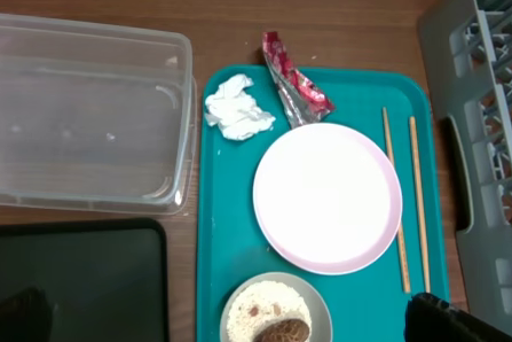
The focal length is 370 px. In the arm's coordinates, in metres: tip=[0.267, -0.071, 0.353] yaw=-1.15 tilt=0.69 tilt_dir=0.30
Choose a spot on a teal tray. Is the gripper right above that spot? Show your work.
Teal tray: pixel (218, 267)
Going straight down, the gripper lands at: (199, 272)
Offset right in the image ≈ 0.023 m
Offset up in the image ≈ 0.005 m
Image right, in the arm's axes = (cos(yaw), sin(yaw)) = (cos(-1.15), sin(-1.15)) = (0.408, -0.913)
Image up, in the arm's axes = (-sin(yaw), cos(yaw)) = (0.913, 0.408)
Move = offset right × image right + offset up × image up = 0.023 × (0.408, -0.913) + 0.005 × (0.913, 0.408) = (0.014, -0.019) m
New position = tip + move = (0.267, -0.071) + (0.014, -0.019) = (0.281, -0.090) m
Distance to move = √(0.014² + (-0.019)²) = 0.024 m
Lined up (within 0.02 m)? 0.024 ≥ 0.02, so no
